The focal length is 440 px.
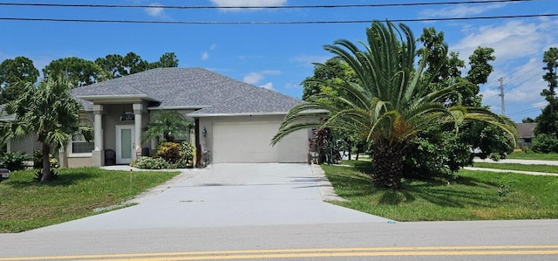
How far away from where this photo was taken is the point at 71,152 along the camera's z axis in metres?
23.1

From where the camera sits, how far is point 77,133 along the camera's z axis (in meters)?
17.0

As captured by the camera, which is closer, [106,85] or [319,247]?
[319,247]

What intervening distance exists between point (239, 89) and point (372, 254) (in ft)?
66.9

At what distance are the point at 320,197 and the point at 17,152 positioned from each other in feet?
54.3

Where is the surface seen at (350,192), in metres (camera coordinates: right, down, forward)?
(2.18, 1.88, 13.46)

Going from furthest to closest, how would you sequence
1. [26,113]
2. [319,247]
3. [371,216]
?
[26,113] → [371,216] → [319,247]

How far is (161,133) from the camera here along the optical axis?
20.7 metres

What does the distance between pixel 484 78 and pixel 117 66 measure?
1612 inches

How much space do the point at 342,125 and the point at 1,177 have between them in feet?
42.7

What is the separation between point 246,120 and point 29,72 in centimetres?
3666

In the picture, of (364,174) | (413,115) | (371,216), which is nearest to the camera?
(371,216)

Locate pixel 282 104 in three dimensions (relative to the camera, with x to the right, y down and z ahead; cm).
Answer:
(20, -134, 2267)

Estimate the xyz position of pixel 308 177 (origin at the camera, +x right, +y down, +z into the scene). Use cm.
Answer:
(109, 176, 1659)

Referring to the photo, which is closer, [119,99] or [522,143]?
[119,99]

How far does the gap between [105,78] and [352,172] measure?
31.1 meters

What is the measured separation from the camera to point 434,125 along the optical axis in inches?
595

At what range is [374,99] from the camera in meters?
12.9

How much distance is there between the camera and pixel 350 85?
1417 cm

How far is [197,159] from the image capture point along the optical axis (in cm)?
2081

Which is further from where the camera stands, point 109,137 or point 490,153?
point 109,137

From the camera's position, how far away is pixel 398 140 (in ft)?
46.7

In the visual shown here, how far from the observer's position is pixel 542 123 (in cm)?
5150
